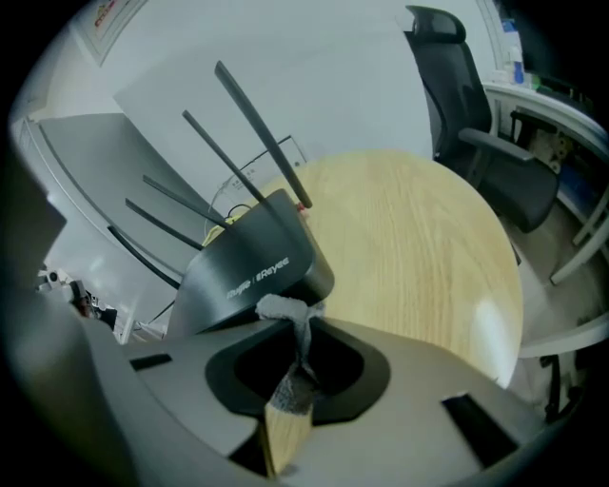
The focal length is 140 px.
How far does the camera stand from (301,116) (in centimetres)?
35.2

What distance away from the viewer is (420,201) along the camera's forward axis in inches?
5.12

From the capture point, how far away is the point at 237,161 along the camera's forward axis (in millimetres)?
419

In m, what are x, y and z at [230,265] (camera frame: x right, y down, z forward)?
(-0.083, 0.028, 0.148)

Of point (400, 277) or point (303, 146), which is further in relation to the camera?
point (303, 146)

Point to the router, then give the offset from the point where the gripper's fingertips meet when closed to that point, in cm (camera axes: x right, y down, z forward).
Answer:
(251, 270), offset (-4.4, -2.4, 2.6)

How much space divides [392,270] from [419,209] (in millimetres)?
76

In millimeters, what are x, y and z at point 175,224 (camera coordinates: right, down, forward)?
(-525, -65, 465)

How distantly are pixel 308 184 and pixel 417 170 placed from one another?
19.7 centimetres

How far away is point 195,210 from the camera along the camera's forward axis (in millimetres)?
214

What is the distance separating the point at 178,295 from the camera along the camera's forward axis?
187mm

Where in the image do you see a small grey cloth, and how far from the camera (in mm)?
(284, 309), 105 mm

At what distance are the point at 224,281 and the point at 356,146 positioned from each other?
0.54m

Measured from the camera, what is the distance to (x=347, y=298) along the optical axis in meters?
0.11

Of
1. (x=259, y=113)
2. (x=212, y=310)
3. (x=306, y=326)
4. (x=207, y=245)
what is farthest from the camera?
(x=259, y=113)

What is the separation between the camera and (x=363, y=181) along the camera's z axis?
0.649 feet

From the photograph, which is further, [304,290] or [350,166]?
[350,166]

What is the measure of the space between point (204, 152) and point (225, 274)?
1.560ft

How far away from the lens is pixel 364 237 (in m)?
0.14
